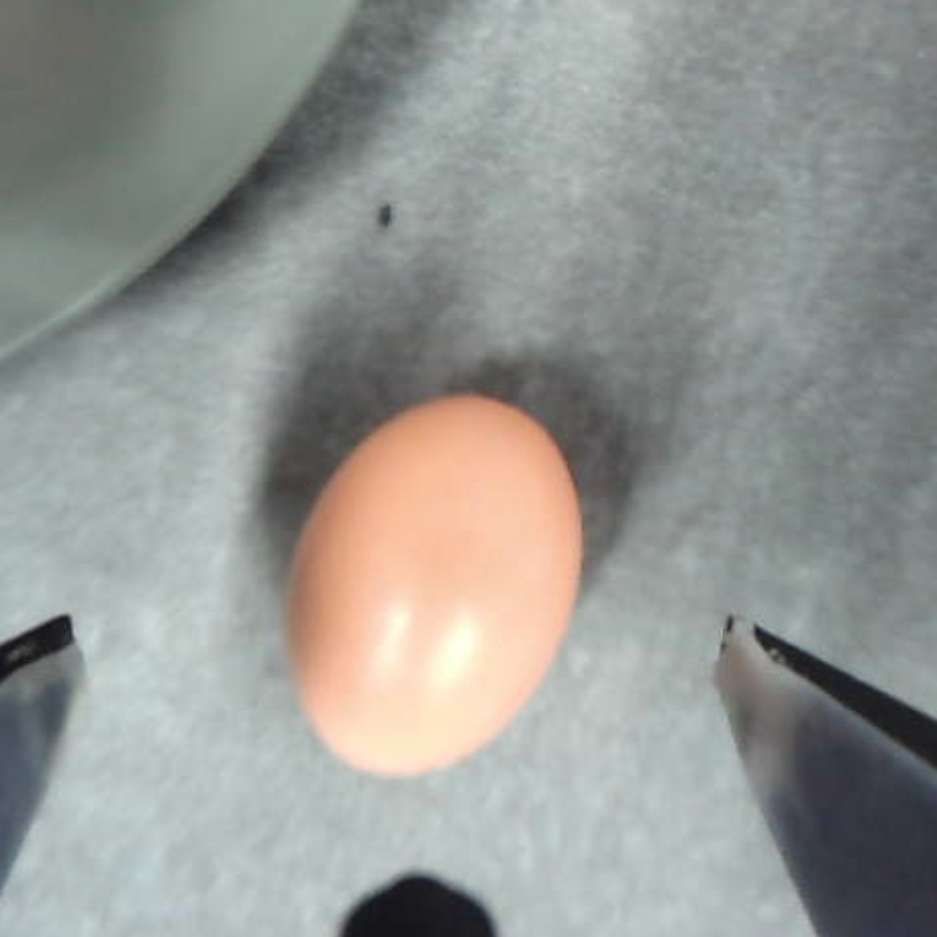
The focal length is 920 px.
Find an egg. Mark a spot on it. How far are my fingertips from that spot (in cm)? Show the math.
Where the fingertips would meet: pixel (403, 640), depth ≈ 13.4 cm
Egg: pixel (439, 546), depth ≈ 13.4 cm
Ahead = object depth − fingertip depth = 13.4 − 13.4 = 0.0 cm
Right of the fingertips ≈ 0.5 cm
Down from the fingertips ≈ -1.4 cm
Distance = √(ahead² + right² + down²) = √(0.0² + 0.5² + (-1.4)²) = 1.5 cm
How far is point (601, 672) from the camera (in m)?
0.16
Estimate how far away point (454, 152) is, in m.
0.16
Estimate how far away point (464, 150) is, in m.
0.16
